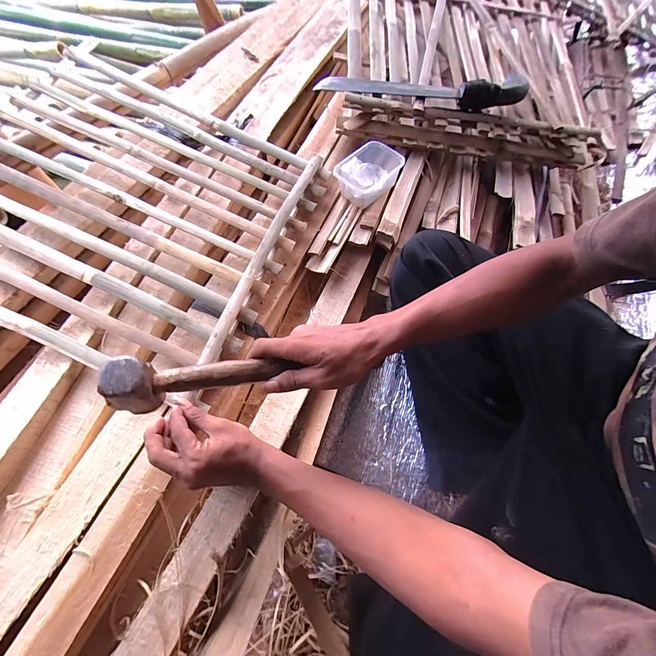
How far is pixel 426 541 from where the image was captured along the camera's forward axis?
0.261 meters

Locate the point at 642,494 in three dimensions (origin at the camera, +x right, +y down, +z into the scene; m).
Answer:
(0.282, 0.149, 0.274)

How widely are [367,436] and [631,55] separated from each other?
1.299m

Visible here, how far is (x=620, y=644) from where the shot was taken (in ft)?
0.545

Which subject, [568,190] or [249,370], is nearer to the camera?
[249,370]

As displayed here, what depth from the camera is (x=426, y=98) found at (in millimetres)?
544

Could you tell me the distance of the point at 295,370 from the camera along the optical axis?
0.306 metres

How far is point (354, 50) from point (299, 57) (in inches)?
6.40

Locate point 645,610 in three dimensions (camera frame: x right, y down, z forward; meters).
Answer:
(0.187, 0.167, 0.181)

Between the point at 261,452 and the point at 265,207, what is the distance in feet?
1.178

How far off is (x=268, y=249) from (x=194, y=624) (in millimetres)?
455

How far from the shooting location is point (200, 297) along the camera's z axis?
42.0 centimetres

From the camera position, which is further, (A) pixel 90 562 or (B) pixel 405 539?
(A) pixel 90 562

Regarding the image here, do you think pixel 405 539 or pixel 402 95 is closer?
pixel 405 539

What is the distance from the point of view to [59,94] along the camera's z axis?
49.0 cm

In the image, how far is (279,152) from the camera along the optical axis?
1.715ft

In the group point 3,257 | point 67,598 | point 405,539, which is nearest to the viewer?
point 405,539

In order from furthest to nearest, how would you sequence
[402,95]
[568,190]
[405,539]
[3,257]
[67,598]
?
[568,190]
[402,95]
[3,257]
[67,598]
[405,539]

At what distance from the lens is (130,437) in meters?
0.362

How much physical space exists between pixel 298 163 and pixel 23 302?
0.442 metres

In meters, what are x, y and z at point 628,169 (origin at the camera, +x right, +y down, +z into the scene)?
(0.707, -0.373, 0.719)

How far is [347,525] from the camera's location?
0.934ft

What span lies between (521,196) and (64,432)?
804 mm
